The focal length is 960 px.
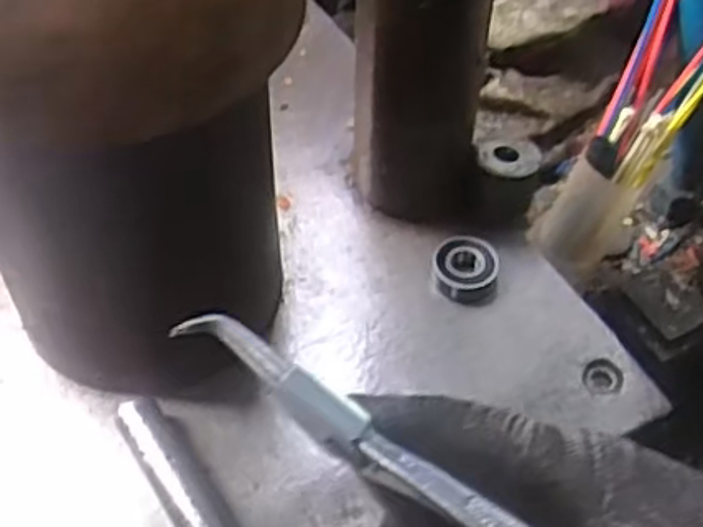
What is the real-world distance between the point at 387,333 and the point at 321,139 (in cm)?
14.1

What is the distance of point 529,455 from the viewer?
10.08 inches

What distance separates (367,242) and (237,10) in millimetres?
238

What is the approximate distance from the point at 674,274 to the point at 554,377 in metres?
0.183

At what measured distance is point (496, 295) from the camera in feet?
1.596

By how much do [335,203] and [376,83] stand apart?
0.273ft

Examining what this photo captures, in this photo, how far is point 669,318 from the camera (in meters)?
0.577

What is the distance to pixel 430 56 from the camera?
45.3 centimetres

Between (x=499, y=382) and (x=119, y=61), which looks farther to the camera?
(x=499, y=382)

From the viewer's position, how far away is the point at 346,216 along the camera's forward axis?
20.39 inches

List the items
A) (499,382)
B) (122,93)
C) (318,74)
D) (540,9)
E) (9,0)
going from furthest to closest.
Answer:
(540,9) → (318,74) → (499,382) → (122,93) → (9,0)

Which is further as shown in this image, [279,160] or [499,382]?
[279,160]

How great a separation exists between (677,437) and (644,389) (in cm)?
21.2

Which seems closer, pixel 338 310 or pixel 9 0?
pixel 9 0

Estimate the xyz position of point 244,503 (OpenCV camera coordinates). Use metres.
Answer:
(-0.046, 0.103, 0.414)

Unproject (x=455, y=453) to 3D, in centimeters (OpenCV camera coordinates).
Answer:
(2.9, 5.3, 26.5)

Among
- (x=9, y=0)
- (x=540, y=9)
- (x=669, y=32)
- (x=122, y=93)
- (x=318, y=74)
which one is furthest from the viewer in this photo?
(x=540, y=9)

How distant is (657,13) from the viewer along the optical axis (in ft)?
1.712

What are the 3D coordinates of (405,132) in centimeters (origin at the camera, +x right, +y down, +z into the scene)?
(2.7, -6.6, 48.3)

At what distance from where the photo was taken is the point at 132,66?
0.892ft

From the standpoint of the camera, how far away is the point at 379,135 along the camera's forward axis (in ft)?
1.593

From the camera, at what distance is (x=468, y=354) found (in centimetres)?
46.5

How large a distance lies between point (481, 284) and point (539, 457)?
0.235m
